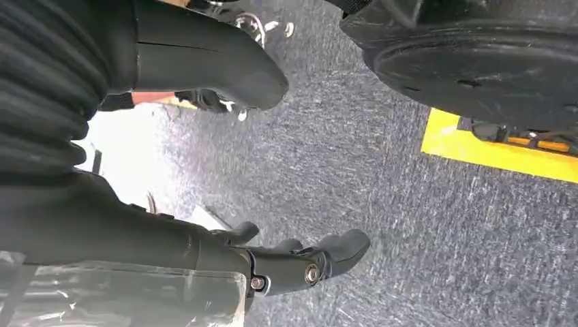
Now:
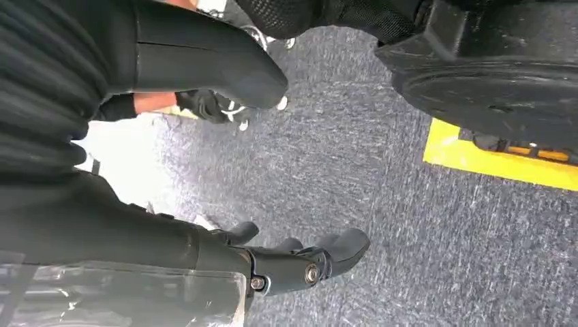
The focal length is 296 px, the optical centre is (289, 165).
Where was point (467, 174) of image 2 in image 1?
[466, 165]
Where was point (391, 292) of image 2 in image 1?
[386, 284]
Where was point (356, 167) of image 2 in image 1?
[353, 157]
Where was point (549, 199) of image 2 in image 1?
[547, 191]
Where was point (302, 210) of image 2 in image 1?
[300, 201]
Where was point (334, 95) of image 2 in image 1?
[332, 85]
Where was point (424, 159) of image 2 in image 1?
[422, 149]
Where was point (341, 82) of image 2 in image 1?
[339, 71]
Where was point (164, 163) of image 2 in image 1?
[164, 153]
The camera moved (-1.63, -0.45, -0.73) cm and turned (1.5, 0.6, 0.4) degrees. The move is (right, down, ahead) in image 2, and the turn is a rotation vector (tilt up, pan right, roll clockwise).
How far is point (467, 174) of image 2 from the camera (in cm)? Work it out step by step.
Same point in image 1: (466, 165)
Lens distortion: small
With the camera's turn undone = (466, 165) rotated by (-1.5, -0.6, -0.4) degrees = (462, 172)
Parallax in x = 462 - 467 = -5 px, too small to triangulate
Estimated depth ≈ 55.7 cm
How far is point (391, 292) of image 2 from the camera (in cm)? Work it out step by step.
Same point in image 1: (386, 284)
Lens distortion: small
With the camera's turn undone = (386, 284) rotated by (-1.5, -0.6, -0.4) degrees = (384, 292)
Parallax in x = 384 - 391 = -7 px, too small to triangulate
Estimated depth ≈ 63.1 cm
